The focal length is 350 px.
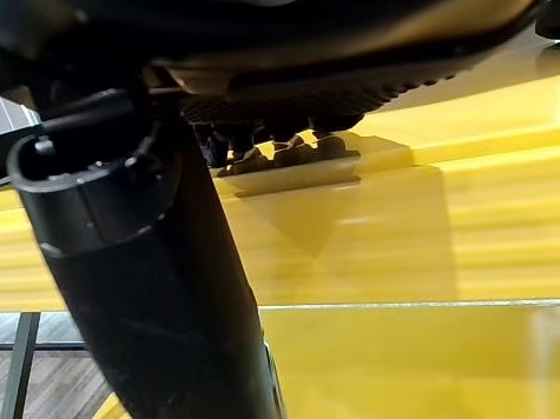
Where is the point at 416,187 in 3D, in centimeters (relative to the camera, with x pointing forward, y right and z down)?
(10.8, 3.9, -0.6)

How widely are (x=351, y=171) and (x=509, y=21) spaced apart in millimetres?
60

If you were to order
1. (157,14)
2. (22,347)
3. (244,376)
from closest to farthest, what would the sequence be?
(157,14)
(244,376)
(22,347)

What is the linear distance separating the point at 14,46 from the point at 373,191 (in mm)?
92

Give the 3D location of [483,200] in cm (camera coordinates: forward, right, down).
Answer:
(10.5, 5.6, -0.3)

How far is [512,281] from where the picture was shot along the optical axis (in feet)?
0.357

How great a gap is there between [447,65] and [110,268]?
6.3cm

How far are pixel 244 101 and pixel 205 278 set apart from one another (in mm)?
32

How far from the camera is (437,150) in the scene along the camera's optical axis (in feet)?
0.357

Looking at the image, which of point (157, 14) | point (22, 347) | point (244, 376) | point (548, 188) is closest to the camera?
point (157, 14)

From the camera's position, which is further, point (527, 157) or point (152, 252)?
point (527, 157)

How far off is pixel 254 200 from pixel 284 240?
0.017 meters

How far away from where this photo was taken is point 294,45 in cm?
5.1

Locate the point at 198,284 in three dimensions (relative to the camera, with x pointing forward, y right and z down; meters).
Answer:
(0.060, -0.014, 0.013)

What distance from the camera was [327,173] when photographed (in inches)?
4.49

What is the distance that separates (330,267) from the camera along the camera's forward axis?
4.69 inches

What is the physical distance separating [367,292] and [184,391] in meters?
0.071

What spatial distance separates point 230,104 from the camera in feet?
0.212

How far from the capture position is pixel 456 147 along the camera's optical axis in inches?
4.24

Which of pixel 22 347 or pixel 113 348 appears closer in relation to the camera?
pixel 113 348

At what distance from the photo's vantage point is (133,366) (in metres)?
0.061

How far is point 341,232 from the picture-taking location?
11.6cm

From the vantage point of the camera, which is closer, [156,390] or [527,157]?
[156,390]
